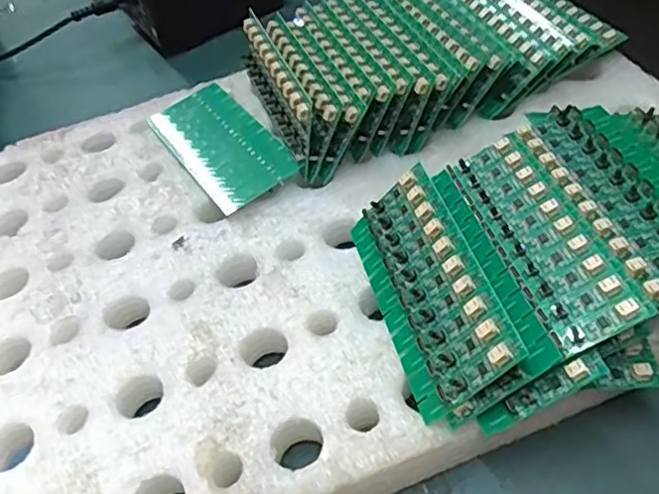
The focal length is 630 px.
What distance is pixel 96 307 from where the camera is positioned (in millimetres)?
388

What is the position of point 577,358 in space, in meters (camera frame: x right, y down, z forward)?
(0.111, 0.050, 0.281)

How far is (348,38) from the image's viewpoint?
460 millimetres

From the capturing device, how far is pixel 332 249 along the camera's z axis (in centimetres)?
39.4

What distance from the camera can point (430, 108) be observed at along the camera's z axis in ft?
1.36

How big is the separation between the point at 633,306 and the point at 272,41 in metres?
0.32

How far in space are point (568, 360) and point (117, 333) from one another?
24.8 cm

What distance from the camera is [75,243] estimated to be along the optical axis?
43.1 centimetres

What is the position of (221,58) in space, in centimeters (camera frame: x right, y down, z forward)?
(-11.3, -20.0, 67.3)

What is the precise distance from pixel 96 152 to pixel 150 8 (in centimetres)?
20.1

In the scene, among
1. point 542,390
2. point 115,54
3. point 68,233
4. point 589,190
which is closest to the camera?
point 542,390

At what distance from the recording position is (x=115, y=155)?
1.607 feet

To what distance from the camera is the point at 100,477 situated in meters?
0.31

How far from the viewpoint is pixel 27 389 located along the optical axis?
35.5 centimetres

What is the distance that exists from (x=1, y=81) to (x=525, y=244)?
0.61 metres

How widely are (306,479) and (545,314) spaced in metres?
0.14

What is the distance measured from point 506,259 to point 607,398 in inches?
3.65

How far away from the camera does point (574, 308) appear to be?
0.958 feet

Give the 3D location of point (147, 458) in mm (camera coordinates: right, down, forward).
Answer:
(-90, 105, 316)

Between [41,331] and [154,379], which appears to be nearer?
[154,379]

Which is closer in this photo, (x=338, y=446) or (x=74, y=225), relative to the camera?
(x=338, y=446)

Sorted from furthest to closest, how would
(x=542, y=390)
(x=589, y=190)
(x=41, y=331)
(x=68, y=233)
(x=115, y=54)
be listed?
(x=115, y=54) > (x=68, y=233) > (x=41, y=331) > (x=589, y=190) > (x=542, y=390)

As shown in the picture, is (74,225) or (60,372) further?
(74,225)
